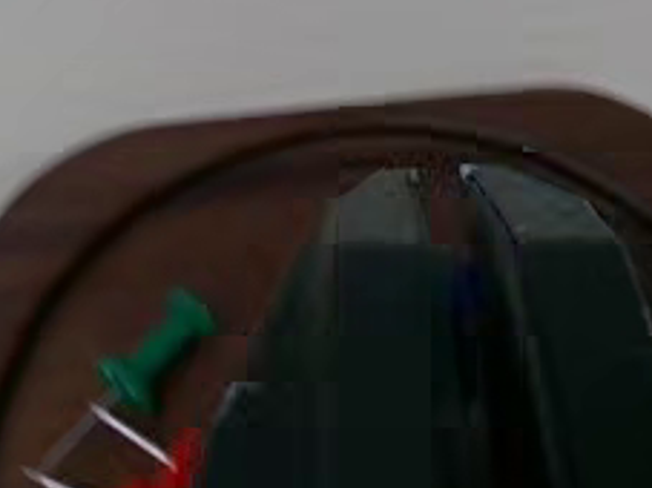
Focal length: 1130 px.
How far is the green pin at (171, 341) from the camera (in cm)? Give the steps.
Real size: about 1.4 cm
Edge pixels: (117, 396), (205, 308)
Size in pixels = sqrt((205 - 117)^2 + (396 - 308)^2) = 124 px
Depth = focal length * real size / size in pixels = 1130 * 1.4 / 124 = 12.8 cm
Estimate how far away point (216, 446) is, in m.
0.067
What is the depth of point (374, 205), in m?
0.084
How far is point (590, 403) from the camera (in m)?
0.063
